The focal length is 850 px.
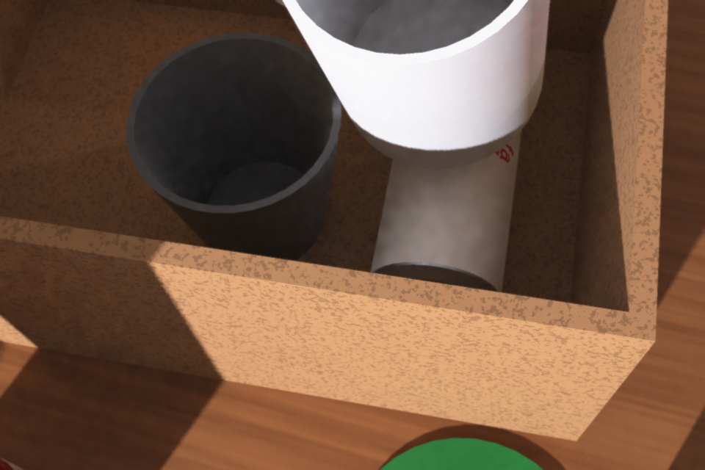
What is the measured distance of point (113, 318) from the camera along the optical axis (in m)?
0.313

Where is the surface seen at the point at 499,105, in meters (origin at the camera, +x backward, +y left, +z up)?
(-0.280, -0.048, 0.043)

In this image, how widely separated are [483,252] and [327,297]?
0.094m

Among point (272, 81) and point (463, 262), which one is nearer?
point (463, 262)

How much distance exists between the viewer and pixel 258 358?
1.061ft

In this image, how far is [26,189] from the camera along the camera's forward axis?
40.6cm

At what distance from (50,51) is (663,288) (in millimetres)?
323

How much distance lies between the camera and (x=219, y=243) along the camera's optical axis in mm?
347

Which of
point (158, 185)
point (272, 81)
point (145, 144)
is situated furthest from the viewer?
point (272, 81)

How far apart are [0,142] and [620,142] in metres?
0.293

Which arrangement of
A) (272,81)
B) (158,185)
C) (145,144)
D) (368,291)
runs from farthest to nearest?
(272,81), (145,144), (158,185), (368,291)

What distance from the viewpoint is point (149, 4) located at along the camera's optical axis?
1.489 ft

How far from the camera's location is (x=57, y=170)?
410mm

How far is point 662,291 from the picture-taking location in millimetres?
370

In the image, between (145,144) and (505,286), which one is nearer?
(145,144)

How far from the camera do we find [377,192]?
39.5cm

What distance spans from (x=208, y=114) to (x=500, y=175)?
0.127 meters

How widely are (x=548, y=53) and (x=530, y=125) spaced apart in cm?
4.5

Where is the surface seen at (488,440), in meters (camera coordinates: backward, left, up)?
(-0.345, -0.055, -0.083)

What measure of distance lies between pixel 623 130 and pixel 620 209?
0.032m

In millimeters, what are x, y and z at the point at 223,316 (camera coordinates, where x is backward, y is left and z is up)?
(-288, 43, -28)

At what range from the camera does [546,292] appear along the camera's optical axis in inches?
14.53
